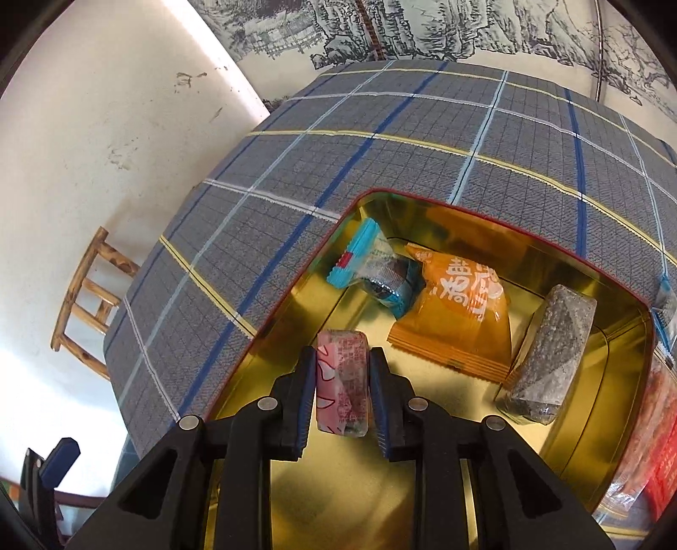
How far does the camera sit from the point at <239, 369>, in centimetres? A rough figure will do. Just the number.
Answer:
11
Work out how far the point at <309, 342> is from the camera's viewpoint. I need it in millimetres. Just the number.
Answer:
150
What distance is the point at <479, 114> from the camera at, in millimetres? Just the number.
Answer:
207
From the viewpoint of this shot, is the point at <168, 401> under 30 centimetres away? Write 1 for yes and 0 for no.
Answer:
1
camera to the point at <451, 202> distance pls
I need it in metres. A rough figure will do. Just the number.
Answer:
0.17
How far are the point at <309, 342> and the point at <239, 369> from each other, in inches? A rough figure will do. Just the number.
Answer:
2
